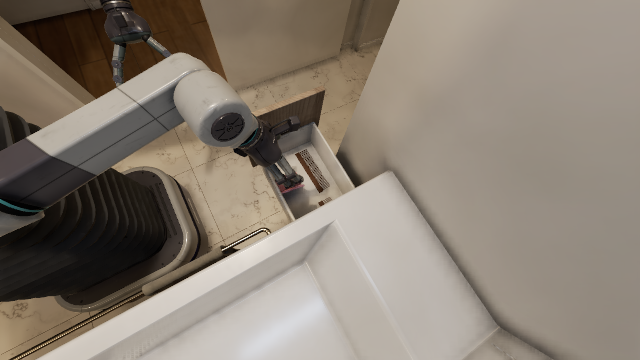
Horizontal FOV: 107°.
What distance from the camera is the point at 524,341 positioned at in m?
0.379

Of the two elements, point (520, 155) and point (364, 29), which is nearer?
point (520, 155)

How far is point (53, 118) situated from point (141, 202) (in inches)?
26.98

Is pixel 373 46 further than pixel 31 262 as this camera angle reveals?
Yes

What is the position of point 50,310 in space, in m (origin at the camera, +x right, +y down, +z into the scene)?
(-1.143, 0.553, 1.012)

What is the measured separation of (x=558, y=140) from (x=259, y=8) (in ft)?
4.192

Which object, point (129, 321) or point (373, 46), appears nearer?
point (129, 321)

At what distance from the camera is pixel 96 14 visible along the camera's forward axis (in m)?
1.564

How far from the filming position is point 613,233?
0.219m

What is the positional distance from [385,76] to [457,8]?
14.5cm

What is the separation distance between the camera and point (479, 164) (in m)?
0.310

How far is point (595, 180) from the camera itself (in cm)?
21.4

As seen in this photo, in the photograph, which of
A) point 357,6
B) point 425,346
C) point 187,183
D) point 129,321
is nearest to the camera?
point 129,321

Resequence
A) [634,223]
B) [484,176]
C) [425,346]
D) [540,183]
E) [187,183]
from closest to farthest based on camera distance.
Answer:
[634,223]
[540,183]
[484,176]
[425,346]
[187,183]

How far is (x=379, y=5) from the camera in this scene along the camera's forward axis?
4.794 feet

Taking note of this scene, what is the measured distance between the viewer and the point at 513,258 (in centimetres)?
32.8

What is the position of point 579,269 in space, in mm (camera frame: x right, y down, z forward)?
(281, 97, 259)

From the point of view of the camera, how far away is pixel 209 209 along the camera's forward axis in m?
1.229

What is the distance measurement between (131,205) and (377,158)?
778 mm

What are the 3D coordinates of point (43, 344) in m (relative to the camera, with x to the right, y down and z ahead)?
(-0.445, 0.264, 0.384)

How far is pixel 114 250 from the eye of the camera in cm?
70.3

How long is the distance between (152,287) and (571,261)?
1.983ft

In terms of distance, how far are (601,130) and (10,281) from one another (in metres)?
1.043
